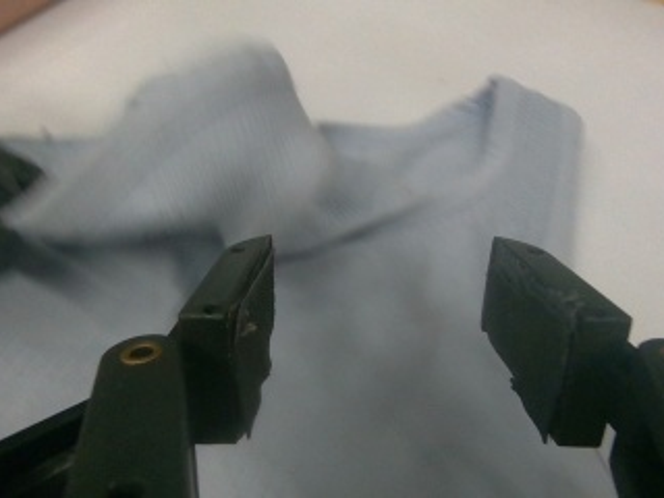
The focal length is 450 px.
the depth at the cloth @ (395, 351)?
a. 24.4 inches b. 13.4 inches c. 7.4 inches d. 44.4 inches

c

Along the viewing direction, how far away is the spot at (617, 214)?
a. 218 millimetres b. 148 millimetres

a

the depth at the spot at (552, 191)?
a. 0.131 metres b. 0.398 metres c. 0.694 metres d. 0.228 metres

d

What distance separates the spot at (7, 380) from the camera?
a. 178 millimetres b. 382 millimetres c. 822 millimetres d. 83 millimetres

a

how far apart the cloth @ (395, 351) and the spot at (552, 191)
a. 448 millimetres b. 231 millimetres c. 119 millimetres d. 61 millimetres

c

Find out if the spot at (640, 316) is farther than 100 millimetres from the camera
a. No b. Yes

b

